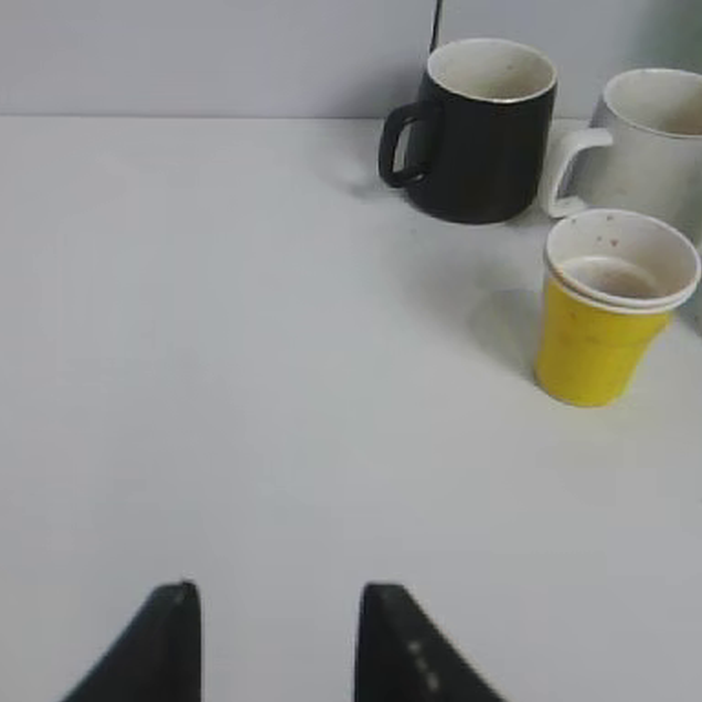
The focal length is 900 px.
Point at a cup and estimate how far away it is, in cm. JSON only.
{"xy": [478, 119], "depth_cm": 54.2}
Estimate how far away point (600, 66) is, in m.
0.665
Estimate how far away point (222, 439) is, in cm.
46.4
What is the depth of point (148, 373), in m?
0.497
